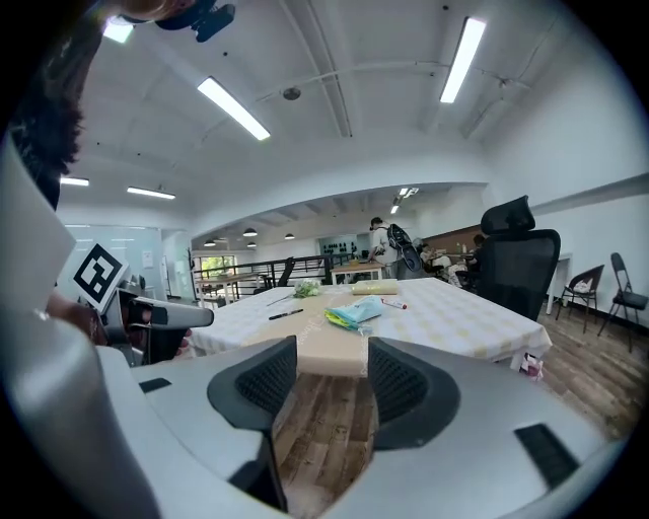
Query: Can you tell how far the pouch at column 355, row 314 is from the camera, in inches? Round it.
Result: 16 inches
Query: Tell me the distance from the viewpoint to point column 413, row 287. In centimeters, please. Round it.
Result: 77 centimeters
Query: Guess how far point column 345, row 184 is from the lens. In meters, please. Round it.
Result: 2.90 meters
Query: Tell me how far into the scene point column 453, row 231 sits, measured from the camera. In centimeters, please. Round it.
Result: 361 centimeters
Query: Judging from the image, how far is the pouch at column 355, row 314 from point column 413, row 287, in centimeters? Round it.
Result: 53 centimeters
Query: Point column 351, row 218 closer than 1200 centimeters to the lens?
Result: yep
